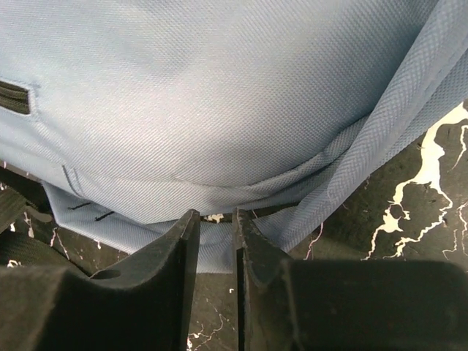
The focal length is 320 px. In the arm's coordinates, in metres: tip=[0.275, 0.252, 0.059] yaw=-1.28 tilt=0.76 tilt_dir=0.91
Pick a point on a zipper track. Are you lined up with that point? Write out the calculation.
Zipper track: pixel (3, 94)
Spot straight below the gripper: (225, 209)
Gap right in the image ≈ -0.112 m
Gap up in the image ≈ 0.055 m
Image right, in the arm's axes = (cos(yaw), sin(yaw)) = (cos(-1.28), sin(-1.28)) = (0.287, -0.958)
Image up, in the arm's axes = (-sin(yaw), cos(yaw)) = (0.958, 0.287)
Move = gap right × image right + gap up × image up = -0.112 × (0.287, -0.958) + 0.055 × (0.958, 0.287) = (0.021, 0.123) m
New position = tip + move = (0.275, 0.252) + (0.021, 0.123) = (0.296, 0.375) m
Distance to move = √(0.021² + 0.123²) = 0.125 m
Lined up (within 0.02 m)? 0.125 ≥ 0.02, so no
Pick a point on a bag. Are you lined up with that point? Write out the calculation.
Bag: pixel (171, 106)
Spot straight below the gripper: (225, 209)
Gap right in the image ≈ -0.013 m
Gap up in the image ≈ 0.051 m
Image right, in the arm's axes = (cos(yaw), sin(yaw)) = (cos(-1.28), sin(-1.28)) = (0.287, -0.958)
Image up, in the arm's axes = (-sin(yaw), cos(yaw)) = (0.958, 0.287)
Move = gap right × image right + gap up × image up = -0.013 × (0.287, -0.958) + 0.051 × (0.958, 0.287) = (0.045, 0.027) m
New position = tip + move = (0.275, 0.252) + (0.045, 0.027) = (0.320, 0.279) m
Distance to move = √(0.045² + 0.027²) = 0.052 m
Lined up (within 0.02 m)? 0.052 ≥ 0.02, so no
